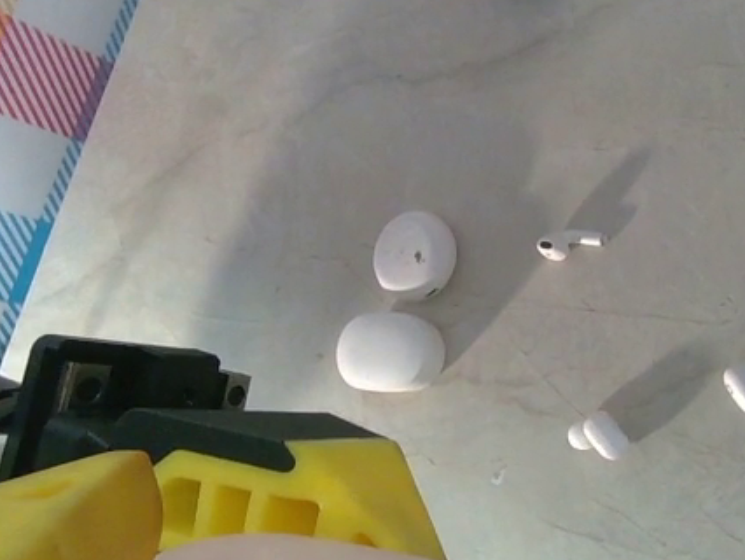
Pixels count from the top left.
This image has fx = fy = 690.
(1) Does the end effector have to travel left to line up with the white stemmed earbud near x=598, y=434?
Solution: No
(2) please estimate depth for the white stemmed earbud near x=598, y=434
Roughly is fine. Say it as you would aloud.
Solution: Thirty centimetres
